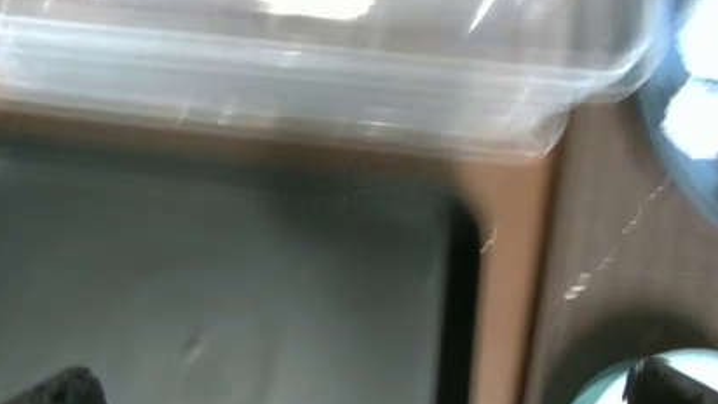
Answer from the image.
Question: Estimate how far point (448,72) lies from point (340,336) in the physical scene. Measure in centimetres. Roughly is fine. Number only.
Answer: 15

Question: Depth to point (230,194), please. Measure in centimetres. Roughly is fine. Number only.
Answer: 30

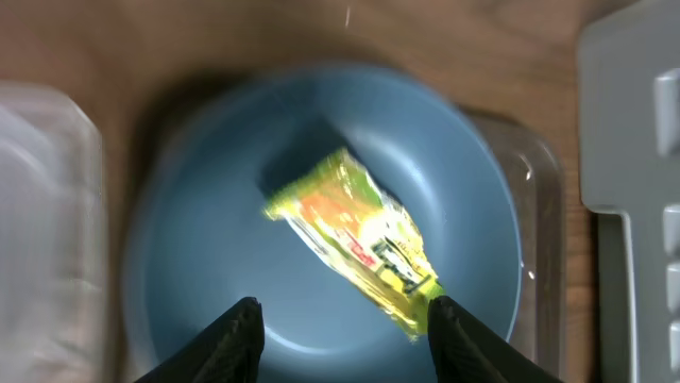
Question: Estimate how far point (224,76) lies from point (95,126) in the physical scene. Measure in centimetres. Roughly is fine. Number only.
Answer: 7

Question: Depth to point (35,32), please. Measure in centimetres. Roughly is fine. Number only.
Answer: 18

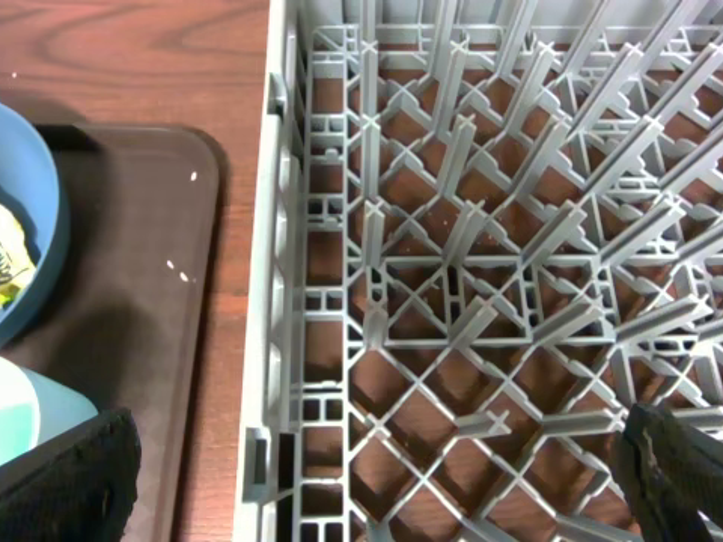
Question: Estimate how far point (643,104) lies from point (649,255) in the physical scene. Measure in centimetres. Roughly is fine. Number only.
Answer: 13

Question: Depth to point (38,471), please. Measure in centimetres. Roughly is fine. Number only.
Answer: 7

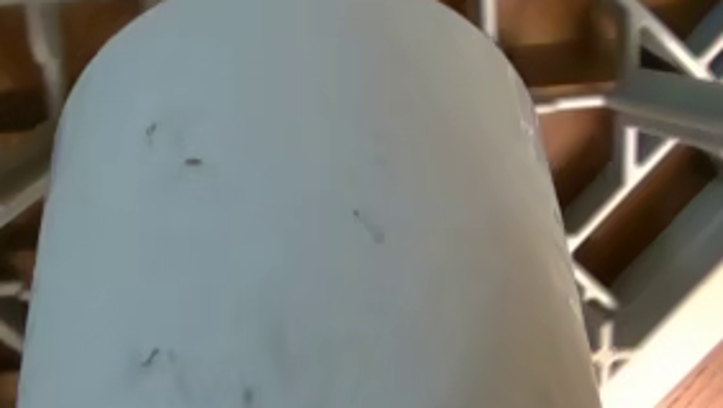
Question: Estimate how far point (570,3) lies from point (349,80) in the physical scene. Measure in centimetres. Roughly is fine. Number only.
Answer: 16

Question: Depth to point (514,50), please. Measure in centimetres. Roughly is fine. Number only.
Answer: 23

